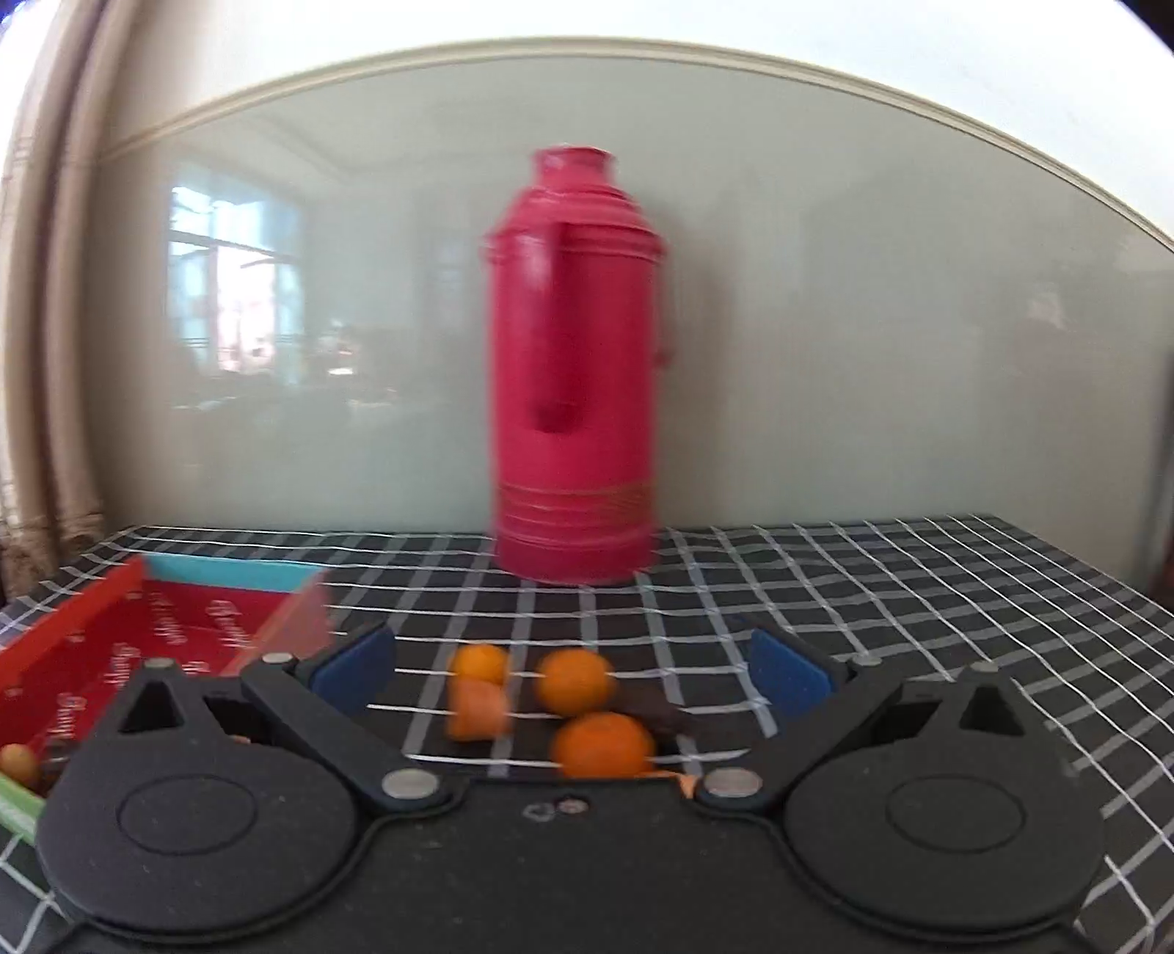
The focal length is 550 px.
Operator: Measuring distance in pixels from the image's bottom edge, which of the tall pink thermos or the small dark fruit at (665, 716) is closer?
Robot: The small dark fruit
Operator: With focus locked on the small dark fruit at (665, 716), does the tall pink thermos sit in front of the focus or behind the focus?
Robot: Behind the focus
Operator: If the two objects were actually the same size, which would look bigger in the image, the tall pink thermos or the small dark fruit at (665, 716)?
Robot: The small dark fruit
